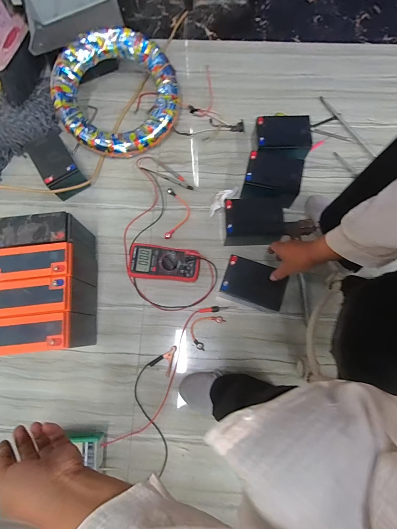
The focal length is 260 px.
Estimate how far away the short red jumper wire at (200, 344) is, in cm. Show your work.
Edge pixels: (220, 316), (196, 348)
Physical size ≈ 11.3 cm
Size in pixels = √((220 − 196)² + (348 − 316)²) = 40 px
Distance = focal length × physical size ÷ size in pixels = 260 × 11.3 ÷ 40 = 73.5 cm
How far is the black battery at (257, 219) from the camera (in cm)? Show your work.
Edge pixels: (224, 222), (284, 223)
Physical size ≈ 17.0 cm
Size in pixels = √((284 − 224)² + (223 − 222)²) = 60 px
Distance = focal length × physical size ÷ size in pixels = 260 × 17.0 ÷ 60 = 73.7 cm
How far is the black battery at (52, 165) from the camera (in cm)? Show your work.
Edge pixels: (39, 138), (74, 195)
Physical size ≈ 20.6 cm
Size in pixels = √((74 − 39)² + (195 − 138)²) = 67 px
Distance = focal length × physical size ÷ size in pixels = 260 × 20.6 ÷ 67 = 79.9 cm
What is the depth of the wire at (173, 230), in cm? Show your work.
Edge pixels: (171, 188), (168, 239)
Physical size ≈ 15.8 cm
Size in pixels = √((171 − 168)² + (239 − 188)²) = 51 px
Distance = focal length × physical size ÷ size in pixels = 260 × 15.8 ÷ 51 = 80.5 cm
